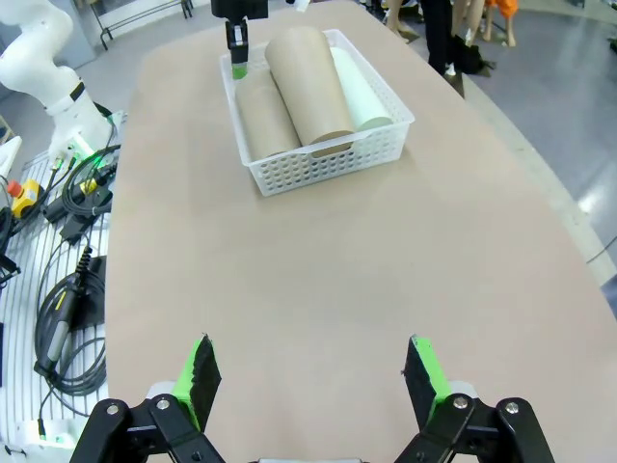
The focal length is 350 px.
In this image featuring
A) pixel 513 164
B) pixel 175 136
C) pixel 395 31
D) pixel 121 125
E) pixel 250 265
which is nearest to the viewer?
pixel 250 265

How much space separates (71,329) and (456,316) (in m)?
0.618

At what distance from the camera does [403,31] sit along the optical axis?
222.0 cm

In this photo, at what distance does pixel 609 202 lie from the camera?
1.327 meters

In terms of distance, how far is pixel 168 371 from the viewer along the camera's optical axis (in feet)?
1.106

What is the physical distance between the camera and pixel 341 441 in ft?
0.939

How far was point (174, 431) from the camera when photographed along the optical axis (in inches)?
3.12

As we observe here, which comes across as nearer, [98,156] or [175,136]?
[175,136]

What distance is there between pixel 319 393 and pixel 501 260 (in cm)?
24.8

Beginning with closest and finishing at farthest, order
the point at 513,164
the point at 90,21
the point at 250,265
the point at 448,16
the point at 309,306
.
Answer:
the point at 309,306, the point at 250,265, the point at 513,164, the point at 448,16, the point at 90,21

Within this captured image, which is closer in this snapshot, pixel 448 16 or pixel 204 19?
pixel 448 16

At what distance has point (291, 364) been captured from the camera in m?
0.331

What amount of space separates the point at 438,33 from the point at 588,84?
4.731ft

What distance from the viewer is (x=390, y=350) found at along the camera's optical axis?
32.7cm

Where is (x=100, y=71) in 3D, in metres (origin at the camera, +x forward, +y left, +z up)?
(2.570, 1.938, 1.603)

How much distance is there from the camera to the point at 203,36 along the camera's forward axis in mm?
764

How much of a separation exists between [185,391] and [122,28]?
421.6 centimetres

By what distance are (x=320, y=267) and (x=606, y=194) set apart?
185.8 cm

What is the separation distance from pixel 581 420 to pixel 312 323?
1.039ft

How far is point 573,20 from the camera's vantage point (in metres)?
2.540

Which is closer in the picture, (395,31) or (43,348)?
(43,348)

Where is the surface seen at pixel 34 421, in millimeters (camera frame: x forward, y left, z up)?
(435, 503, -323)

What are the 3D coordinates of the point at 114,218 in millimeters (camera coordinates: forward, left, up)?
(461, 287, 38)
